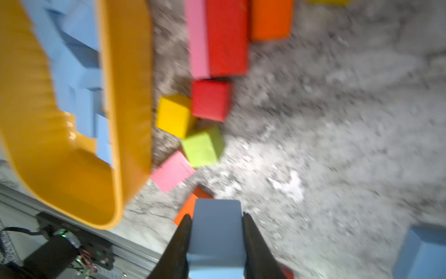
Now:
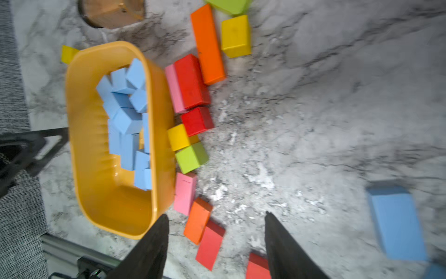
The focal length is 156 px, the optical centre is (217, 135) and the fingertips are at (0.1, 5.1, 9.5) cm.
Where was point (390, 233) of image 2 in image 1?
out of view
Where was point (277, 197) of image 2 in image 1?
[301, 211]
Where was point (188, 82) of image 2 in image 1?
[226, 29]
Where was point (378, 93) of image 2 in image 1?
out of view
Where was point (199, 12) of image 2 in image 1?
out of view
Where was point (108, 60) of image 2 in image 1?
out of view
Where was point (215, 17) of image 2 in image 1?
out of view
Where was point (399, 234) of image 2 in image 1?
out of view
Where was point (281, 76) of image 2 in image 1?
[379, 62]
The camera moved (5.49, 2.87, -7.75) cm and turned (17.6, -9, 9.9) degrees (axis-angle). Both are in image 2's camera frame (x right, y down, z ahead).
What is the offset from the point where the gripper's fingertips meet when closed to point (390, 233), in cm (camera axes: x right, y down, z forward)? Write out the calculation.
In image 1: out of view, so can't triangulate
Depth by eye ≈ 15.1 cm
Right of the camera ≈ 16.8 cm
Down from the camera ≈ 8.9 cm
From the fingertips = (right, down, depth) − fingertips = (16.8, 8.9, 15.1) − (0.1, 5.1, 9.5) = (16.7, 3.8, 5.6) cm
Would closing now pinch that exact spot? no
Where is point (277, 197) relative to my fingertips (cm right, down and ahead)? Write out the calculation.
In image 1: (301, 211)
Lens distortion: small
Corrected for the turn = (301, 211) rotated by (-17.6, 9, -9.9) degrees = (385, 274)
Shift in x = 385 − 277 = 108 px
Pixels from centre = 385 − 217 = 168 px
Depth = (focal length × move right − pixels from centre × move ahead) / shift = (156 × 5.49 − 168 × (-7.75)) / 108 = (856.44 − (-1302)) / 108 = 2158.44 / 108 = 20.0 cm
Right of the camera ≈ 7.7 cm
Down from the camera ≈ 7.5 cm
From the fingertips = (right, down, depth) − fingertips = (7.7, 7.5, 20.0) − (0.1, 5.1, 9.5) = (7.6, 2.4, 10.5) cm
Would closing now pinch that exact spot? no
